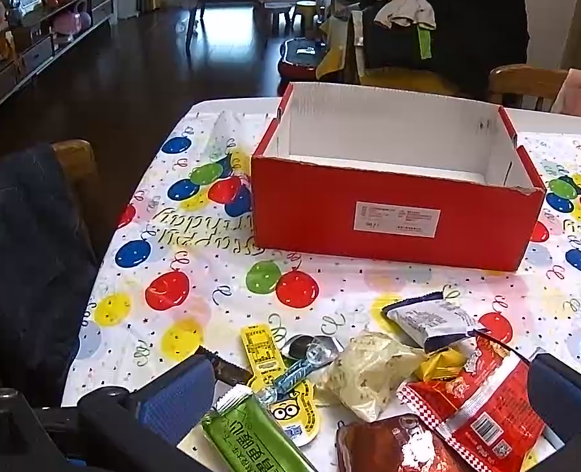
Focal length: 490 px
Question: How far from the camera would you say the spot at <376, 71> is? Round it.
Answer: 215 cm

Question: How far from the camera would you say the spot at <139, 324> is? Round it.
Answer: 43 cm

Question: How far from the camera would you say the spot at <182, 300> is? Round it.
Answer: 45 cm

Question: How far from the camera would you say the spot at <206, 278> is? Round it.
Answer: 47 cm

